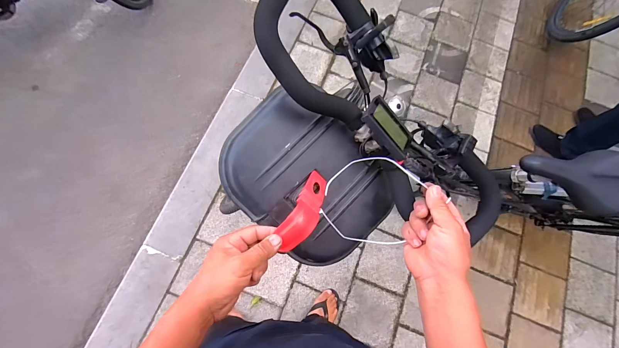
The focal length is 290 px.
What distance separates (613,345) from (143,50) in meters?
3.09

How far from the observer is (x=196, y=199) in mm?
1373

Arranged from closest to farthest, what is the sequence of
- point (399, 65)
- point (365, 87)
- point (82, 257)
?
point (365, 87) < point (82, 257) < point (399, 65)

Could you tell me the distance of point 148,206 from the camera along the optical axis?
152.7 cm

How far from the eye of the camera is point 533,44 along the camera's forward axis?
181.9 centimetres

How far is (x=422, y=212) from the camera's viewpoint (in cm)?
42.2

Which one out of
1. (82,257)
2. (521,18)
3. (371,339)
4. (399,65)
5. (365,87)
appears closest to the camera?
(365,87)

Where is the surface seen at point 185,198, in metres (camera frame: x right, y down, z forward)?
(-0.591, 0.115, 1.362)

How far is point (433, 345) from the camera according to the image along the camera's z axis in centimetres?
37.0

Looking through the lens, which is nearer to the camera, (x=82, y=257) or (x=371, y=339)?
(x=371, y=339)

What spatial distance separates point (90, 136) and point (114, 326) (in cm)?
108.3

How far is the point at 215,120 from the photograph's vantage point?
1.52 meters

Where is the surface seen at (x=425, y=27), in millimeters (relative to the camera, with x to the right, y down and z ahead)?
(723, -917, 1788)

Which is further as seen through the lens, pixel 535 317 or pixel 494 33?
pixel 494 33

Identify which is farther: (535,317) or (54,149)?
(54,149)

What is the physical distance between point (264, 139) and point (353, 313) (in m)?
1.07

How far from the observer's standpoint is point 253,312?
4.055 ft

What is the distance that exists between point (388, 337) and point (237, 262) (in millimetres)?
1155

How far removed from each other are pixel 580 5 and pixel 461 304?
246.3cm

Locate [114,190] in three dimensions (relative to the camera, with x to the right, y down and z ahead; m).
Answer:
(-1.033, 0.085, 1.510)

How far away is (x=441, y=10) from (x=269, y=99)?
1868 millimetres

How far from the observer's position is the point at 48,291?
4.637ft

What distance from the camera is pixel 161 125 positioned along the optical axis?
1.73 metres
